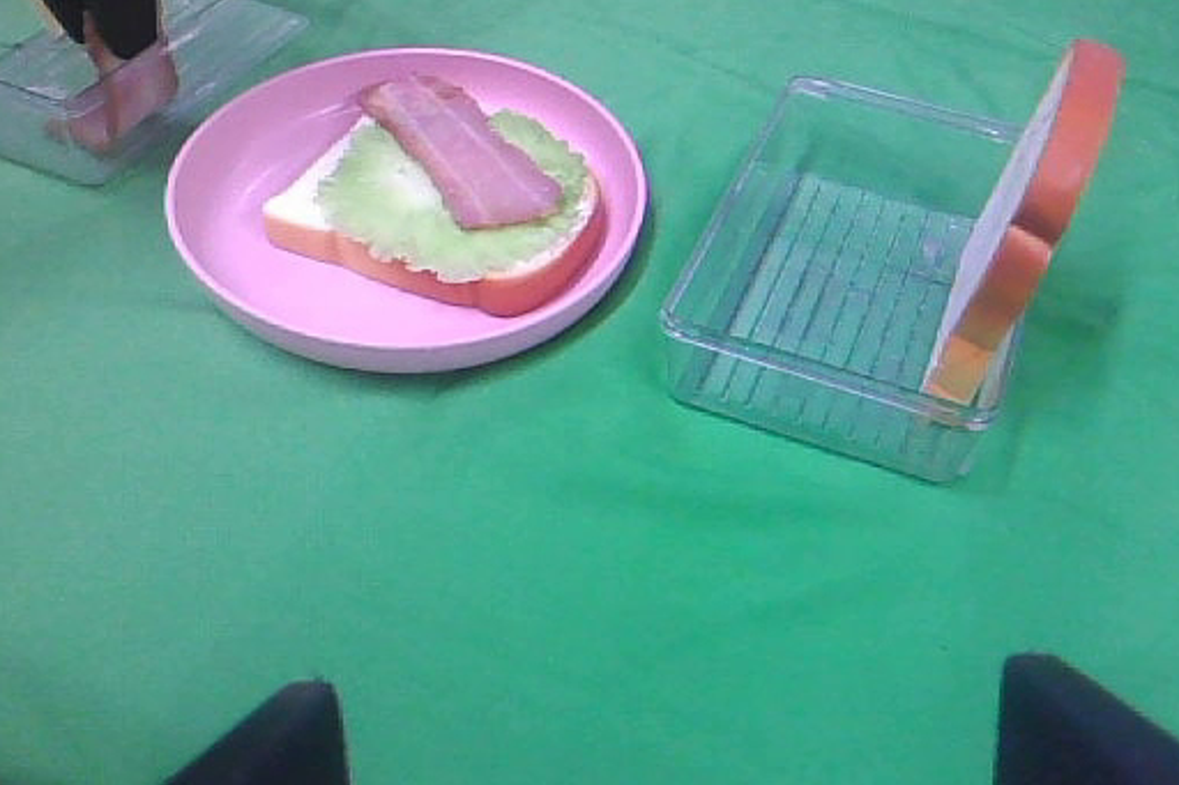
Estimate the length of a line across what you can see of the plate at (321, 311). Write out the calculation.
True size ~ 20.2 cm
Edge pixels: (166, 210), (643, 210)
Size in pixels = 643 - 166 = 477 px
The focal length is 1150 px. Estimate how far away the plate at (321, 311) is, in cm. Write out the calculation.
Depth = focal length * true size / size in pixels = 1150 * 20.2 / 477 = 48.7 cm
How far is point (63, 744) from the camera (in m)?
0.362
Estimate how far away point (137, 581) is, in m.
0.401
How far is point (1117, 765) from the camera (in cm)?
9.4
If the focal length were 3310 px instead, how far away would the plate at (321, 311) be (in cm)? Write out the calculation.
Depth = focal length * true size / size in pixels = 3310 * 20.2 / 477 = 140.2 cm
